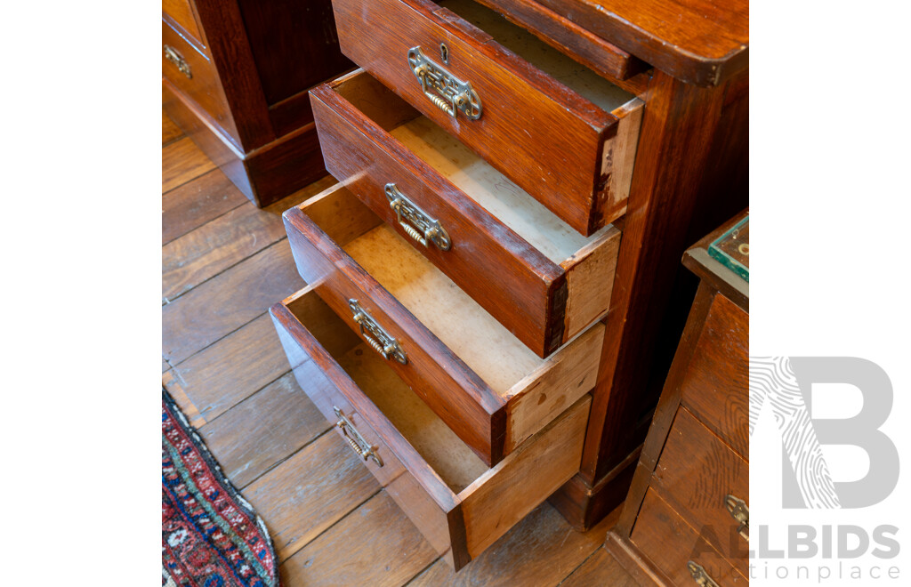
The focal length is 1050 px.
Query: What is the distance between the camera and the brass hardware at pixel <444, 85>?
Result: 98.6 cm.
